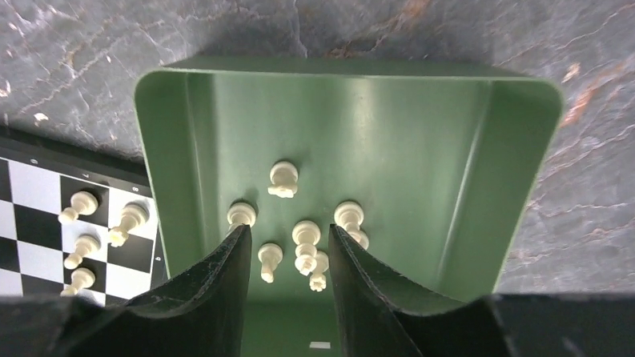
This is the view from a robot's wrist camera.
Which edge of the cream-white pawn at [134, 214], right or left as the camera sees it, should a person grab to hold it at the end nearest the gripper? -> Right.
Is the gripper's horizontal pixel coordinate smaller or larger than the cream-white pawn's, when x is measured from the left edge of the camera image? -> Larger.
